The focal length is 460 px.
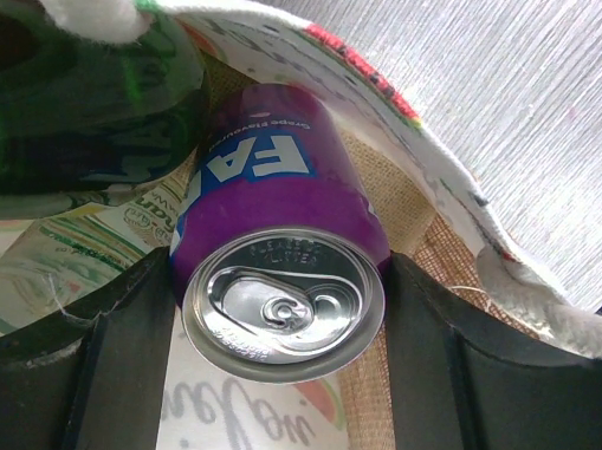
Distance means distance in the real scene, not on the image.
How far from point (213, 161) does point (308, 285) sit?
0.168ft

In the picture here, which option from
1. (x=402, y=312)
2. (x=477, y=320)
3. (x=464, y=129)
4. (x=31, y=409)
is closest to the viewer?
(x=31, y=409)

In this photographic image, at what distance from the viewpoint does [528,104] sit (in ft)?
0.757

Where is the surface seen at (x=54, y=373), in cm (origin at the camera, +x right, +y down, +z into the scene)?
(-3.5, 2.1, 6.5)

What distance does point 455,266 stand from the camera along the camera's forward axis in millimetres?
202

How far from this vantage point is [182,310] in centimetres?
12.4

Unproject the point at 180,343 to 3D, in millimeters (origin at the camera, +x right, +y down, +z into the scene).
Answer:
(-56, 55, 215)

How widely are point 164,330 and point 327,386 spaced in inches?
4.69

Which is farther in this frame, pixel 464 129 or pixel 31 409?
pixel 464 129

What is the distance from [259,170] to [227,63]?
0.095m

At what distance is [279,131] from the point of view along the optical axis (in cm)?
14.6

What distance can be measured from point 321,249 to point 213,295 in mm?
31

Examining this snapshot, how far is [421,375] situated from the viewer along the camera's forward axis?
0.100 meters

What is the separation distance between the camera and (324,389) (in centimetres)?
22.2

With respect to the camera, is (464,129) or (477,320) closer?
(477,320)

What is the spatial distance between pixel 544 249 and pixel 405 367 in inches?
7.86

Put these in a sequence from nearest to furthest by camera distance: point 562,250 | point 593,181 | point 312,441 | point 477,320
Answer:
point 477,320
point 312,441
point 593,181
point 562,250

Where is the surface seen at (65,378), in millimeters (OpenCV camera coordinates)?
(-35, 23, 68)

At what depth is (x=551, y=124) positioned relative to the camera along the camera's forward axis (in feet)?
0.778

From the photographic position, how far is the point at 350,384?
22.1cm

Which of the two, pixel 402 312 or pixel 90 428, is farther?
pixel 402 312

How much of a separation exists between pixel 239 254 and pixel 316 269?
0.066 feet

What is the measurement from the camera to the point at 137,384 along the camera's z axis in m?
0.104
